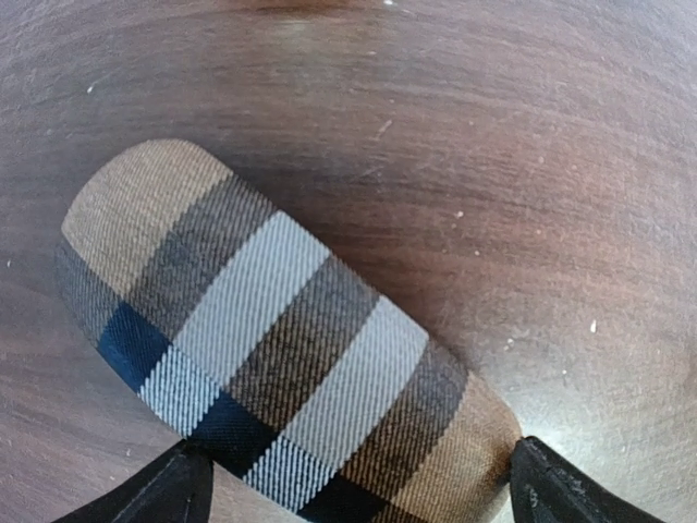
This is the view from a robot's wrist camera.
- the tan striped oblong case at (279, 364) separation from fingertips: 3.9 cm
